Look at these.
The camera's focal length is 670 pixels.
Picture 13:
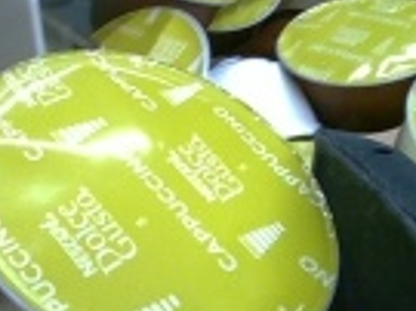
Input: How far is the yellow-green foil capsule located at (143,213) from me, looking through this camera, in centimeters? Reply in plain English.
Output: Around 7.6 cm.
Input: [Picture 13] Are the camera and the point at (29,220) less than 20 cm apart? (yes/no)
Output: Yes
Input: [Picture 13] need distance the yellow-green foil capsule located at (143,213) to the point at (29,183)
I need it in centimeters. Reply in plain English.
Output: Looks like 1.3 cm.
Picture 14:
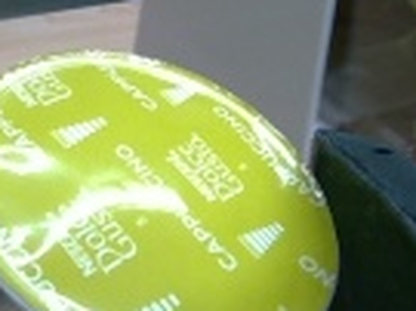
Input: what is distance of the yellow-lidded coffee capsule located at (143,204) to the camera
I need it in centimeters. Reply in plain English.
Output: I'd say 7.6 cm.
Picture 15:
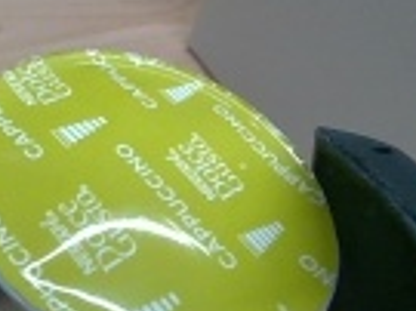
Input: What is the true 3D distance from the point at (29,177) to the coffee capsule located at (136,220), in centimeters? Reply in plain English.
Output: Best guess: 1.3 cm.
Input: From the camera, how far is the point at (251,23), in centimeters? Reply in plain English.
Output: Maybe 24.3 cm.
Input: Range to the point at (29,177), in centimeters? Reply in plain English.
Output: Depth: 7.4 cm.
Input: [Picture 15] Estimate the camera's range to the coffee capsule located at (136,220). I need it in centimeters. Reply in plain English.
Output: I'd estimate 7.4 cm.
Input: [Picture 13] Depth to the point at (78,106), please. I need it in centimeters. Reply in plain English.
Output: Looks like 8.3 cm.
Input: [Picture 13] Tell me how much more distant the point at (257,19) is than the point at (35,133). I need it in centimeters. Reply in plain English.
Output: I'd say 18.1 cm.
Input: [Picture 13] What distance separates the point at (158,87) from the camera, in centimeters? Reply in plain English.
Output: Looks like 8.9 cm.
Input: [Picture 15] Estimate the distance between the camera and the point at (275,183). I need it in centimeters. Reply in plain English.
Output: Approximately 8.6 cm.
